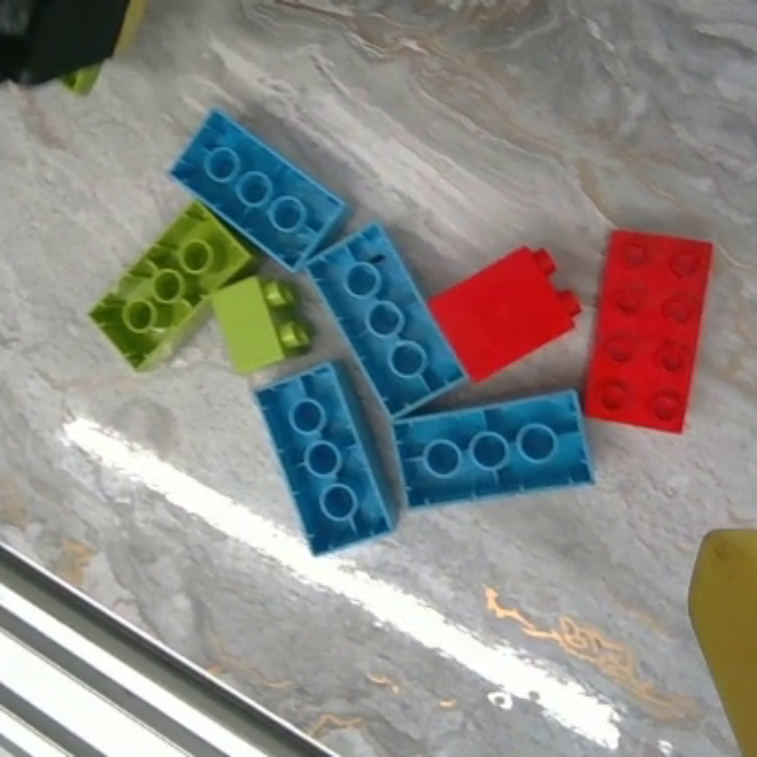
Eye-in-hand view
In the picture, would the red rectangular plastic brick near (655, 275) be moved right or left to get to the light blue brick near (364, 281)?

left

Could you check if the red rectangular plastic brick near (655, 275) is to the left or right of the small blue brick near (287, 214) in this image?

right

